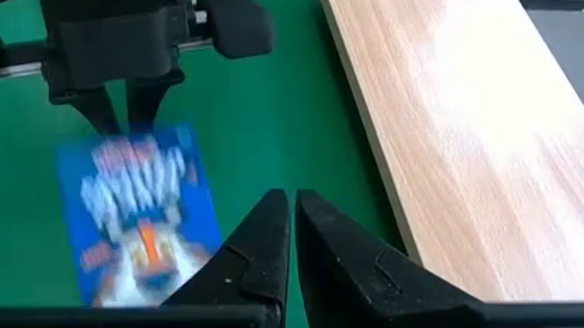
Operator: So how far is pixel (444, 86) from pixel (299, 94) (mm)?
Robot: approx 111 millimetres
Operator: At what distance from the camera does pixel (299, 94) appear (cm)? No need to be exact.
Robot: 37 centimetres or so.
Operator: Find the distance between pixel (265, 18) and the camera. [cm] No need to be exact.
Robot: It's 26 centimetres away.
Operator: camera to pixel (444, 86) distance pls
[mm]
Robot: Roughly 353 millimetres.
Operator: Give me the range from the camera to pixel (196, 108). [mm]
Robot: That's 336 millimetres.
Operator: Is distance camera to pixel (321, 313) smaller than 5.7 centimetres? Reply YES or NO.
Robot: NO
